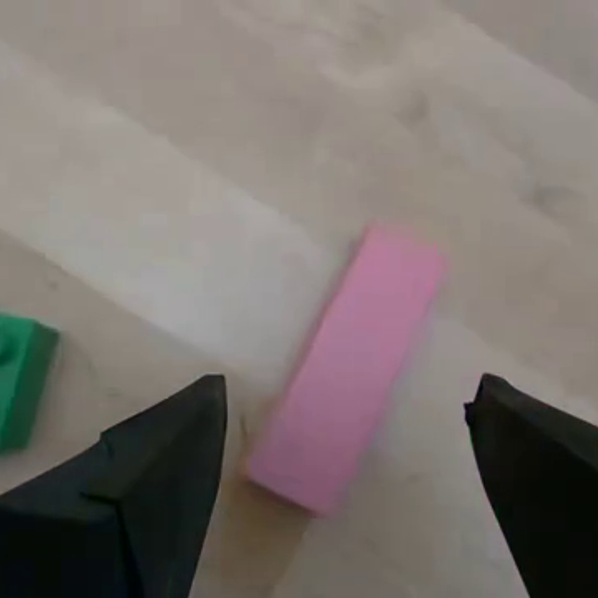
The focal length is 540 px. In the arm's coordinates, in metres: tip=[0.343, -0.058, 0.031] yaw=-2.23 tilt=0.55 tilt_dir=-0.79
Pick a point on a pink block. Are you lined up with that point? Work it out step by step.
Pink block: pixel (349, 369)
Where the gripper would land: (331, 396)
Gap right in the image ≈ 0.006 m
Gap up in the image ≈ 0.007 m
Image right, in the arm's axes = (cos(yaw), sin(yaw)) = (cos(-2.23), sin(-2.23)) = (-0.612, -0.790)
Image up, in the arm's axes = (-sin(yaw), cos(yaw)) = (0.790, -0.612)
Move = gap right · image right + gap up · image up = 0.006 · (-0.612, -0.790) + 0.007 · (0.790, -0.612) = (0.002, -0.009) m
New position = tip + move = (0.343, -0.058) + (0.002, -0.009) = (0.345, -0.067) m
Distance to move = √(0.002² + (-0.009)²) = 0.009 m
Lined up (within 0.02 m)? 0.009 < 0.02, so yes
